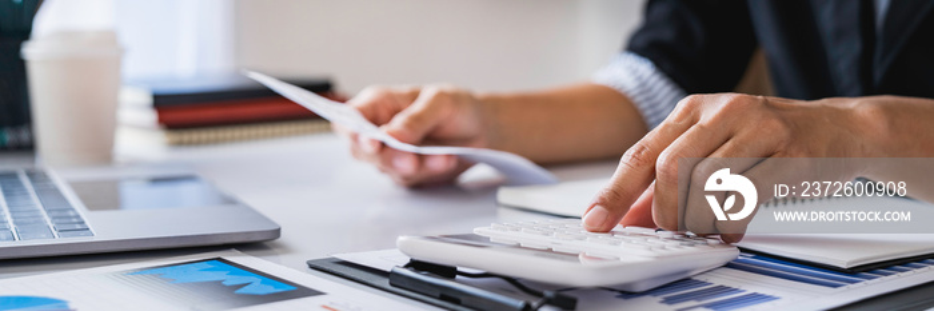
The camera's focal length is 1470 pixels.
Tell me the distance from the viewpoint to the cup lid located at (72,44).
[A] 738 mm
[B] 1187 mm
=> [B] 1187 mm
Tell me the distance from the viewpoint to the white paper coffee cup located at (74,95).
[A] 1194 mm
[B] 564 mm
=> [A] 1194 mm
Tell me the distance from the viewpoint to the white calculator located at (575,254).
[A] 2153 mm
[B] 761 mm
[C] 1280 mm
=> [B] 761 mm
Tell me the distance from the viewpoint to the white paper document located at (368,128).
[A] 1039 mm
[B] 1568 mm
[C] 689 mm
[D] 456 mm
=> [A] 1039 mm
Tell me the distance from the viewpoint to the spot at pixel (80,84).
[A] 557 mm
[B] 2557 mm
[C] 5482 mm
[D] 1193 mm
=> [D] 1193 mm
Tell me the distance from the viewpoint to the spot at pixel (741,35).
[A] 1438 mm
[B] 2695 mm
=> [A] 1438 mm
